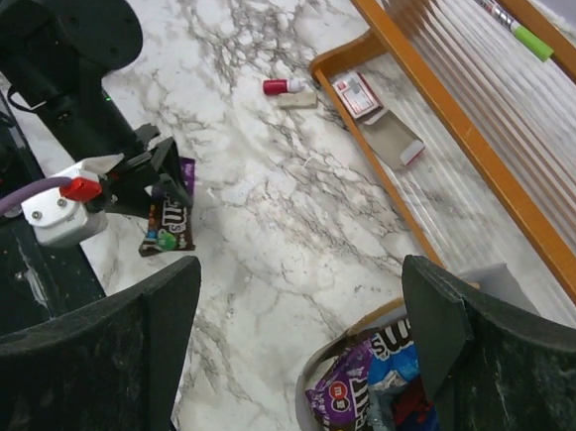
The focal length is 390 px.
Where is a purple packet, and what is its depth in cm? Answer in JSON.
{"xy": [338, 396], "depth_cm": 24.3}
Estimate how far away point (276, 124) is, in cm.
54.3
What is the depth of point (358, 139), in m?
0.490
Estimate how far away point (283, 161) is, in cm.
52.0
